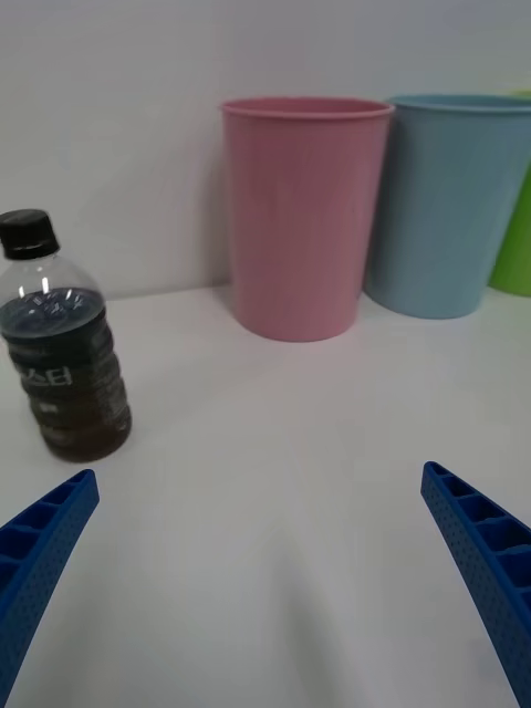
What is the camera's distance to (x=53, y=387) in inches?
11.39

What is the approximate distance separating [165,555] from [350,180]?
0.340 m

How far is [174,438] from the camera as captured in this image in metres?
0.359

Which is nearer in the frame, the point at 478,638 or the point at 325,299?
the point at 478,638

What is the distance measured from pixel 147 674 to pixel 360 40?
59.3cm

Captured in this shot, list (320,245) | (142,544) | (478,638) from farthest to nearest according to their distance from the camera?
(320,245) → (142,544) → (478,638)

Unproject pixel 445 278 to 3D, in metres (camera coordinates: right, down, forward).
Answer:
(0.209, -0.090, 0.500)

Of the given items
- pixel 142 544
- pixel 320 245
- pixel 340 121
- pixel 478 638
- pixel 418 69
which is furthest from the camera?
pixel 418 69

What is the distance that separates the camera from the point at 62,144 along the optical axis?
0.455 m

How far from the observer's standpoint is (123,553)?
27.1 cm

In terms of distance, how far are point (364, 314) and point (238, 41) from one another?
0.328m

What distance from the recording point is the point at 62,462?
0.336 meters

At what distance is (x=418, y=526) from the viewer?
0.943 feet

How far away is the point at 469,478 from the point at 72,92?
0.507 m

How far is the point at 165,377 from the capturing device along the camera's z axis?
432 millimetres

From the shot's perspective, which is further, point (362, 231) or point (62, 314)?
point (362, 231)

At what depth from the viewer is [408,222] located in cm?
48.4

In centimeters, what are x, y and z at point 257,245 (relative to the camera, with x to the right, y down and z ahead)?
(-0.7, -11.2, 43.9)

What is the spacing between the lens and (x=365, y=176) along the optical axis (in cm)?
40.3

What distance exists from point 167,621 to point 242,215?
34.8cm

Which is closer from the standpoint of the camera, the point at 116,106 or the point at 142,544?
the point at 142,544

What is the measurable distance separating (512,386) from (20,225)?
43.0 centimetres

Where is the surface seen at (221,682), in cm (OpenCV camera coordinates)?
(-2.1, 16.2, 21.3)
